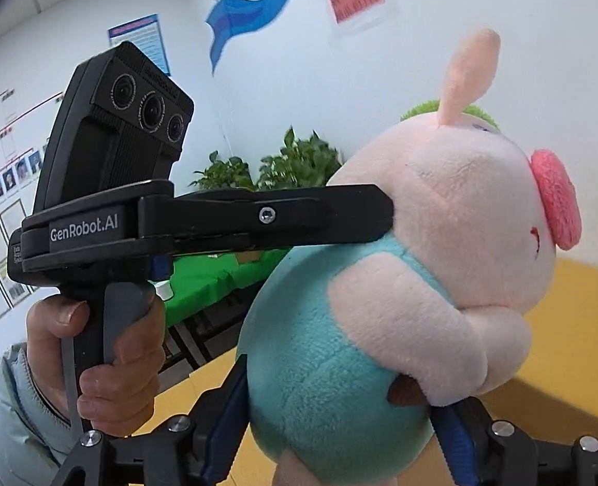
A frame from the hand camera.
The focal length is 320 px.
Between the spot at (202, 163) and the spot at (262, 85), the one more in the foreground is the spot at (262, 85).
Between the spot at (310, 20) and the spot at (311, 303), the one more in the foreground is the spot at (311, 303).
The spot at (397, 279) has a depth from the camera of 3 inches.
The spot at (393, 264) and the spot at (202, 163) sit about 88 inches from each other.
The z-distance from the camera to the spot at (359, 214) is 4 inches.
The estimated distance from the spot at (262, 85) to the spot at (310, 20) is 20 inches.
